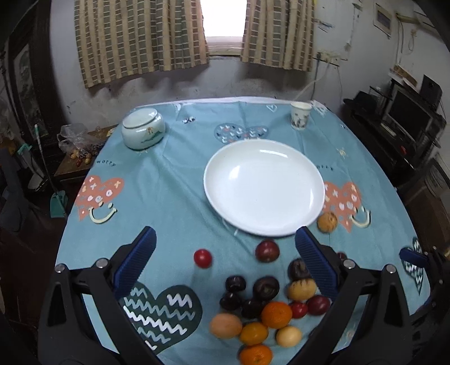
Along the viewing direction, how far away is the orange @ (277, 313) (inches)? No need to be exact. The camera is 7 in from the orange @ (277, 313).
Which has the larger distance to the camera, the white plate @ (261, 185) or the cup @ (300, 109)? The cup, I'd say.
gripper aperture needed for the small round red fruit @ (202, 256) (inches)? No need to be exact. I'd put it at 1 in.
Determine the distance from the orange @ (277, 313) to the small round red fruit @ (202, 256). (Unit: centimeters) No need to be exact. Looks like 14 cm.
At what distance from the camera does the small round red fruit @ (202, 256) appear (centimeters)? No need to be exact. Looks like 24 cm.
